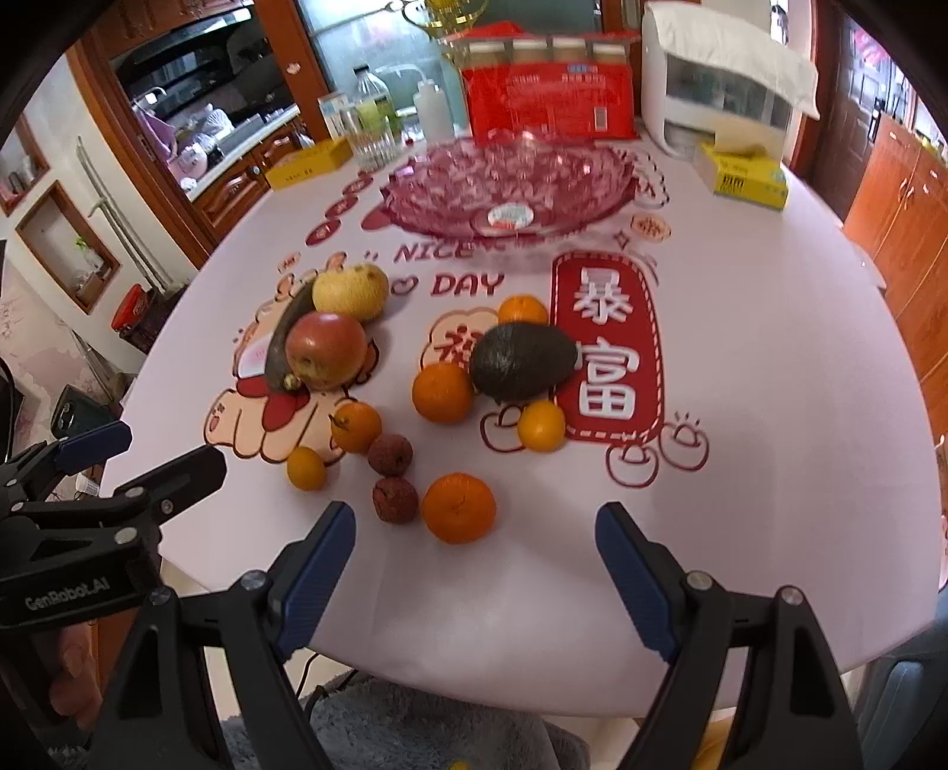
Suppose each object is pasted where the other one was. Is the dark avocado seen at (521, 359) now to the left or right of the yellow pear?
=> Left.
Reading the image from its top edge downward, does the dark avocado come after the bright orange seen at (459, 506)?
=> No.
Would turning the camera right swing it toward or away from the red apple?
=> Away from.
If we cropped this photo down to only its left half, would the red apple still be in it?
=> Yes.
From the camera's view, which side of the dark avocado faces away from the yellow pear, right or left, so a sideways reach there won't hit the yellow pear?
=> Right.
